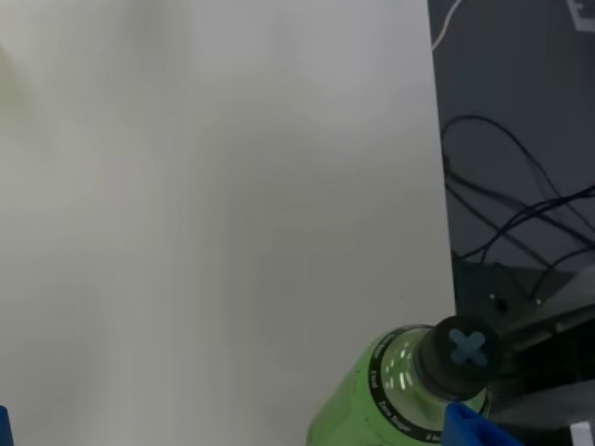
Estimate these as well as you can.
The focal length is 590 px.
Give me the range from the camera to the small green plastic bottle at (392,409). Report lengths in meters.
~0.264m.

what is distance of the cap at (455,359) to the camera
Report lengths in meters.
~0.232m.

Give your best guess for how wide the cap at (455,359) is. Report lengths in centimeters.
~3.5cm.

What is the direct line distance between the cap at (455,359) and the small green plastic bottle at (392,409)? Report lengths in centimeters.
~4.5cm.

